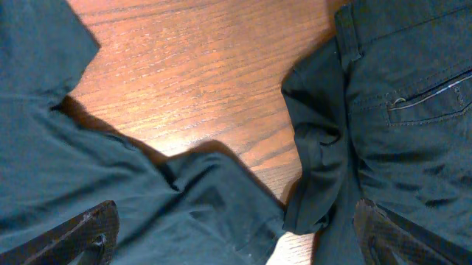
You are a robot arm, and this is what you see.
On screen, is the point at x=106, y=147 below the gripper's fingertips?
No.

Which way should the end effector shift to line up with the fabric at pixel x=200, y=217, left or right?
Left.

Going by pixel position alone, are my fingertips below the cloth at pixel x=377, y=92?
Yes.

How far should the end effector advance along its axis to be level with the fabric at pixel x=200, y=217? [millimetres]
147 millimetres.

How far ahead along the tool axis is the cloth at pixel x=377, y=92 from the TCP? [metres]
0.146 metres.

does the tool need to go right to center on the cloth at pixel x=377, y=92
Yes.

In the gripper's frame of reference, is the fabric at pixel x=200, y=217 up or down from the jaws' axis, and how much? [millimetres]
Down 143 millimetres.

